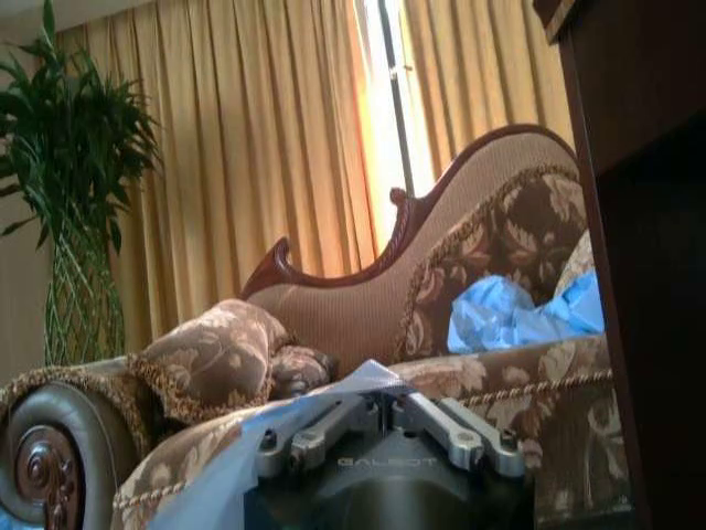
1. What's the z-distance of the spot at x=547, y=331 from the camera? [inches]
32.8 in
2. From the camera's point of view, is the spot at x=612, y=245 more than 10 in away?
Yes
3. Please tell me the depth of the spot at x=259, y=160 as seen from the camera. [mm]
2370 mm
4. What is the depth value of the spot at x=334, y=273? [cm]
231.7 cm
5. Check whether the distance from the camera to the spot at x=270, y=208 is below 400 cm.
Yes
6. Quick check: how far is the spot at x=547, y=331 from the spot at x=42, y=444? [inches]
45.4 in
